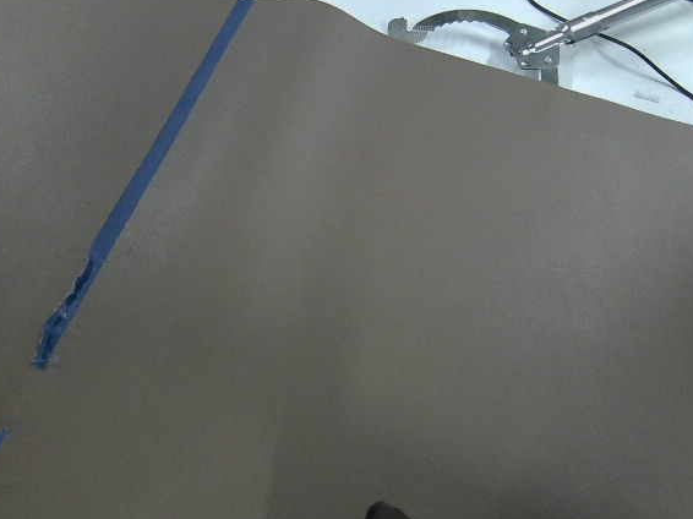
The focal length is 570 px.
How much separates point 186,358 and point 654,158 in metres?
0.285

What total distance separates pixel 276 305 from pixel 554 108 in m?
0.209

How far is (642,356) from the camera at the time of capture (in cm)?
27.9

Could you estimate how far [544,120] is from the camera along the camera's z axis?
1.120 feet

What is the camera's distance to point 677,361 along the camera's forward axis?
280 mm

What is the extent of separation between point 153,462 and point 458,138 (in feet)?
0.757

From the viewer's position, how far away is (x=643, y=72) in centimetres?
51.5

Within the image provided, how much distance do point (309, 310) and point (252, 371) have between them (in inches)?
1.55

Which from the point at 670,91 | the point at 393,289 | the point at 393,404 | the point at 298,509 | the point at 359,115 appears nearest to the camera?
the point at 298,509

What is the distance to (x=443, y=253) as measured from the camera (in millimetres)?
293

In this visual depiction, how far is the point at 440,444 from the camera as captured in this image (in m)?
0.250

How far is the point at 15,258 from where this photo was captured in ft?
0.879

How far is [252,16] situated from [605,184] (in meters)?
0.235

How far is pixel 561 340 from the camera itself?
0.278 metres

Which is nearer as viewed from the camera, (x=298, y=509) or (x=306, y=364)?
(x=298, y=509)

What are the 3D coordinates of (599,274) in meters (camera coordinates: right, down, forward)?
(0.131, 0.008, 0.297)

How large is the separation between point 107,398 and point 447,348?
155 millimetres

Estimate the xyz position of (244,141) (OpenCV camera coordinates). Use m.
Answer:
(-0.056, -0.065, 0.312)

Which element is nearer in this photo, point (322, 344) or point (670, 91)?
point (322, 344)

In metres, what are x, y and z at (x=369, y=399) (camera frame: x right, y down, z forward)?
(0.010, 0.063, 0.256)

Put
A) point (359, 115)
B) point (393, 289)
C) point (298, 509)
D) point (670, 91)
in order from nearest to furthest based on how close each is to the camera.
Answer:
point (298, 509) < point (393, 289) < point (359, 115) < point (670, 91)

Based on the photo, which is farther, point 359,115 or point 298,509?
point 359,115

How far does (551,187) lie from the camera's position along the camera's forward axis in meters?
0.319
